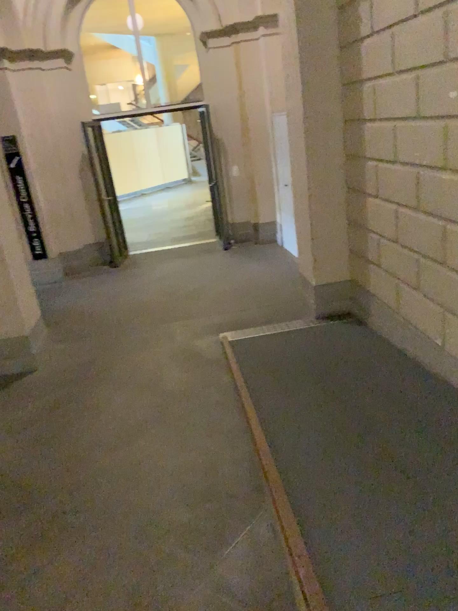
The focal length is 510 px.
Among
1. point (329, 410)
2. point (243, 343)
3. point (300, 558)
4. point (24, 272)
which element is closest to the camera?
point (300, 558)

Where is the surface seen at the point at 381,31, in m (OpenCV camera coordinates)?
(0.98, -1.70, 3.26)

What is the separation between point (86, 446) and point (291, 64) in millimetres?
3444

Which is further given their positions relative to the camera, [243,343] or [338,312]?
[338,312]

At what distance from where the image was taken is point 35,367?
4.66m

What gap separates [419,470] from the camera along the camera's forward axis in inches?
94.8

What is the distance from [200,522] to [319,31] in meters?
3.71

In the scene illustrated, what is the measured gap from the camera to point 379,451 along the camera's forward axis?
2607 millimetres

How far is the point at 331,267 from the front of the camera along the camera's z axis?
4840mm

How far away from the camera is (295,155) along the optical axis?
15.1ft

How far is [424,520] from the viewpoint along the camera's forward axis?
6.84 feet

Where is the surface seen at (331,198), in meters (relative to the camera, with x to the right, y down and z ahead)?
(0.92, -0.90, 4.57)

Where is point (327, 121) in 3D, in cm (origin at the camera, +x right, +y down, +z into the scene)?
(84, -150, 435)

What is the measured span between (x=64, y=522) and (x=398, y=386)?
2136 millimetres

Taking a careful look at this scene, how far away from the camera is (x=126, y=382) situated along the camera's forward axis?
4191mm

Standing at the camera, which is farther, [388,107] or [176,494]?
[388,107]

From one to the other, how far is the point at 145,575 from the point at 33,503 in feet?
3.07

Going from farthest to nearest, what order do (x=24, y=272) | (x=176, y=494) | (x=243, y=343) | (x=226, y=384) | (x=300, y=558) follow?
(x=24, y=272)
(x=243, y=343)
(x=226, y=384)
(x=176, y=494)
(x=300, y=558)

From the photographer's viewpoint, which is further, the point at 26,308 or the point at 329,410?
the point at 26,308

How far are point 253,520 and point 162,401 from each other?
1.44 meters

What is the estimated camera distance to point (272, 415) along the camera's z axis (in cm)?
314

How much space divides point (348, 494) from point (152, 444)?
144 cm

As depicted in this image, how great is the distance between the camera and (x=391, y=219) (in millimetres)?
3566
